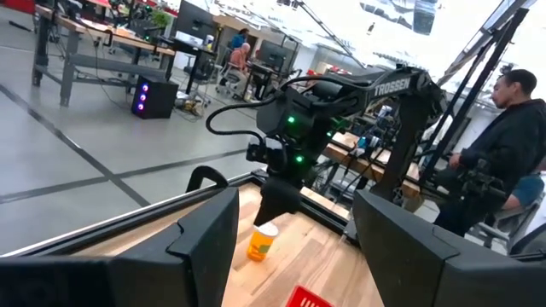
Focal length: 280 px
Let me know whether point (50, 37) is farther from the camera than 7.3m. Yes or no?
No.
Is point (242, 52) further away from the camera than point (67, 106)? Yes or no?
Yes.
Which is closer to the camera if you compare point (154, 117) and point (224, 95)?
Point (154, 117).
From the camera's point of view, is point (490, 184) or point (152, 95) farther away?
Point (152, 95).
Estimate the true distance between point (50, 37) and point (490, 184). In metres, please. Round it.
4.6m.
